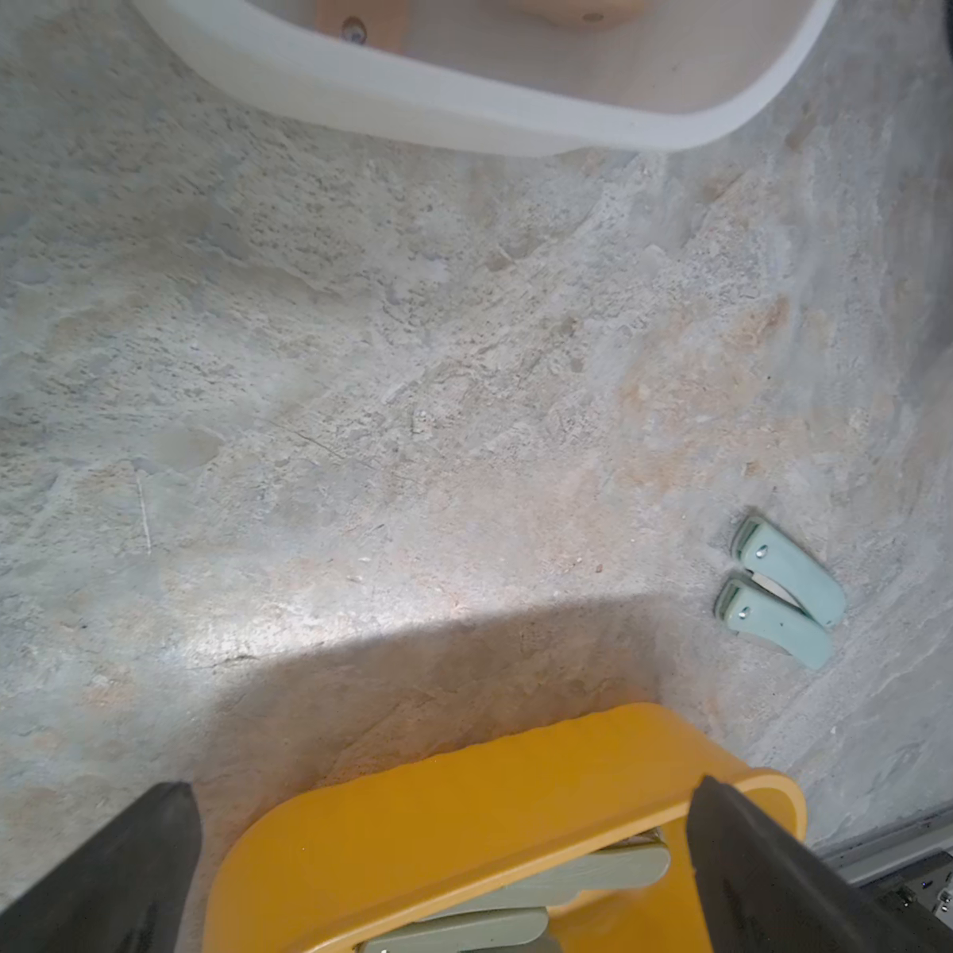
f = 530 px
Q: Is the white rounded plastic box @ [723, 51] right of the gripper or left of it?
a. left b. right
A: b
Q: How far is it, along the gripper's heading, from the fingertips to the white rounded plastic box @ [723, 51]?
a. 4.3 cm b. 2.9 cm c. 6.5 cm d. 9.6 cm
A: d
